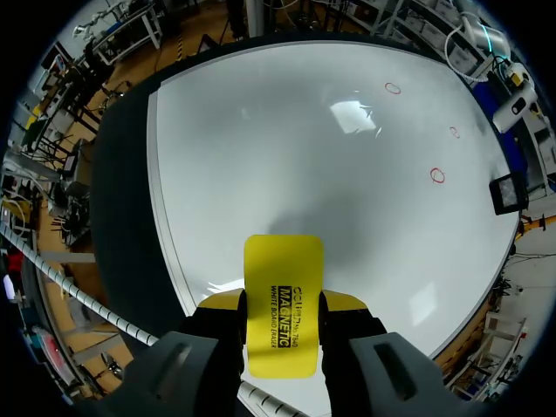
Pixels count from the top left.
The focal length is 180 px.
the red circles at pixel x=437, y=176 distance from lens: 18.5 cm
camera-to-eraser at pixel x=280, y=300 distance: 9.7 cm
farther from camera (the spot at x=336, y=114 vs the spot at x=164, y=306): the spot at x=336, y=114
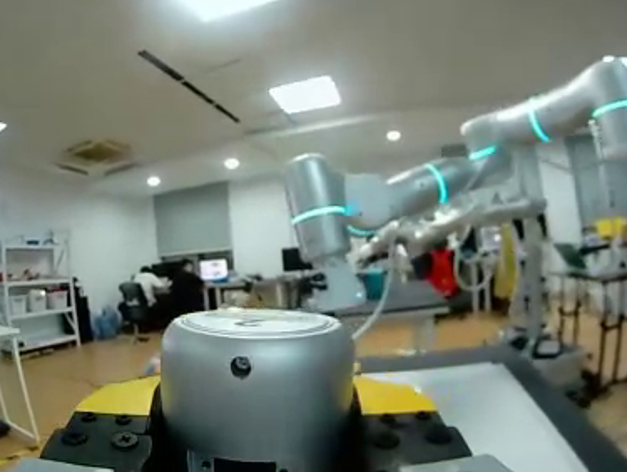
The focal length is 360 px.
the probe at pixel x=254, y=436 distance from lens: 6.8 cm
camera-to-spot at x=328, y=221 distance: 61.7 cm
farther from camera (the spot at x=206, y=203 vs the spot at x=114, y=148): the spot at x=206, y=203
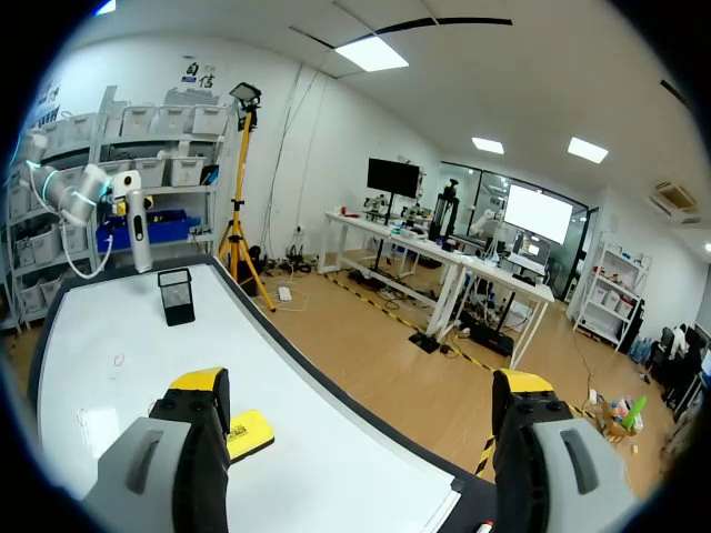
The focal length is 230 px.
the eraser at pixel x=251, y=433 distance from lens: 21.4 cm
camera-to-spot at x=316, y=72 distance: 222.5 cm
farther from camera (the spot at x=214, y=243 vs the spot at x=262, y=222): the spot at x=262, y=222
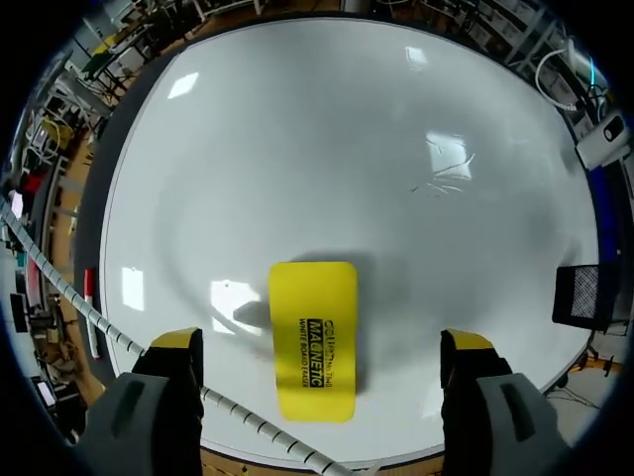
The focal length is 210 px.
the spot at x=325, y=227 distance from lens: 14.2 cm
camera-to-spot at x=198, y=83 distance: 17.0 cm
